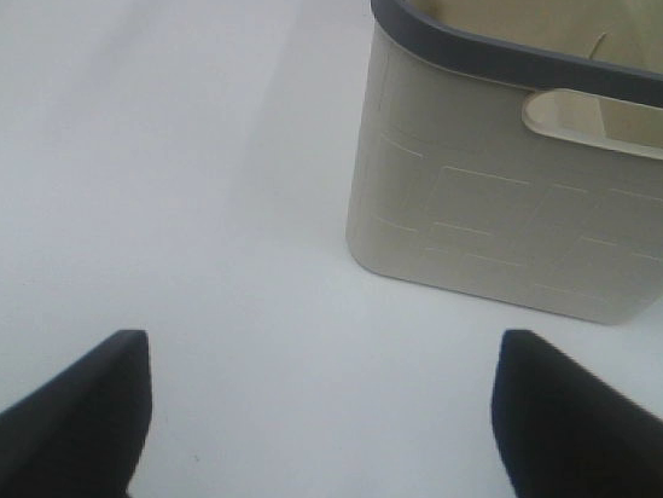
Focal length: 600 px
depth to the spot at [361, 393] - 15.3 inches.
camera-nearest of the spot at [51, 440] and the beige basket located at [480, 212] - The spot at [51, 440].
camera-to-spot at [135, 242] distance - 17.0 inches.
farthest of the spot at [76, 227] and the spot at [255, 87] - The spot at [255, 87].
depth to the spot at [221, 244] - 17.3 inches.
the beige basket located at [480, 212] to the spot at [76, 227] dist - 11.0 inches.
